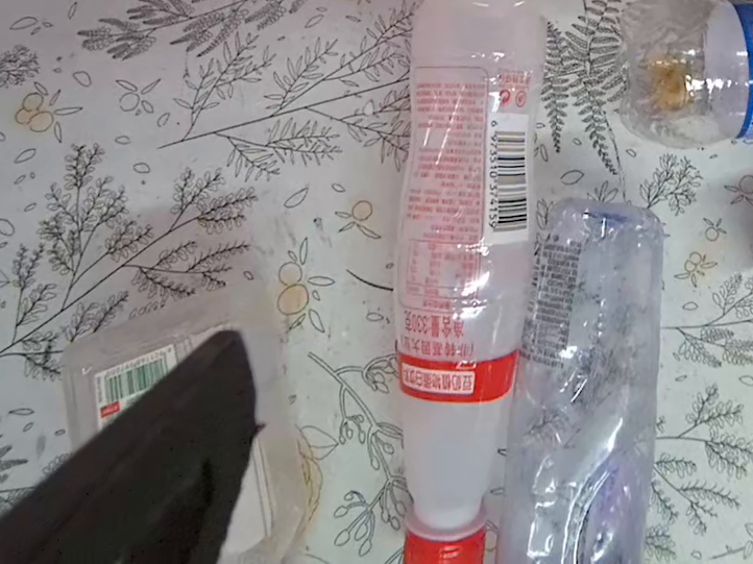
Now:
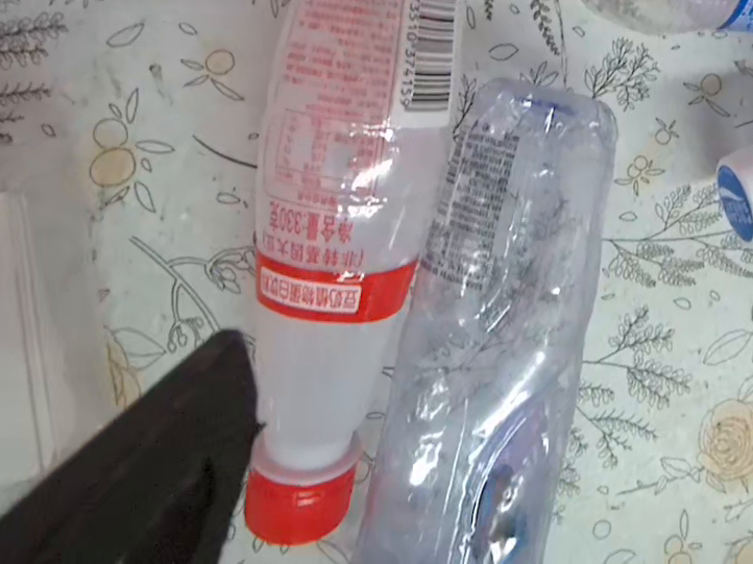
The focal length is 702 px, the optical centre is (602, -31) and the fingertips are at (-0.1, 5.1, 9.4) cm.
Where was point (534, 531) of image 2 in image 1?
out of view
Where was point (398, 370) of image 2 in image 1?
[511, 450]
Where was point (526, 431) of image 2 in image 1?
[610, 483]
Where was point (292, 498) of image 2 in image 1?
[439, 552]
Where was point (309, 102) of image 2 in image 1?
[425, 232]
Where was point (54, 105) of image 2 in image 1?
[252, 256]
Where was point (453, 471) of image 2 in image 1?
[563, 534]
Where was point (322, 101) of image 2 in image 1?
[435, 230]
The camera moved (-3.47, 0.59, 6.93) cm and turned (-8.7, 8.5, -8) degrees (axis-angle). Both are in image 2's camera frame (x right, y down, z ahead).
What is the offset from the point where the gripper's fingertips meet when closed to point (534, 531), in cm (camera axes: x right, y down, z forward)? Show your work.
Same point in image 1: out of view, so can't triangulate
Depth by eye ~ 21.7 cm
Right of the camera ~ -2.1 cm
Down from the camera ~ 16.2 cm
From the fingertips = (right, down, depth) - fingertips = (-2.1, 16.2, 21.7) - (-0.1, 5.1, 9.4) = (-2.0, 11.1, 12.3) cm
Between the fingers? no
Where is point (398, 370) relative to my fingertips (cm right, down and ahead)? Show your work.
Same point in image 1: (511, 450)
Lens distortion: small, but non-square pixels can throw off triangulation
Depth by eye ~ 21.5 cm
Right of the camera ~ -6.2 cm
Down from the camera ~ 11.4 cm
From the fingertips = (right, down, depth) - fingertips = (-6.2, 11.4, 21.5) - (-0.1, 5.1, 9.4) = (-6.1, 6.3, 12.1) cm
Between the fingers? no
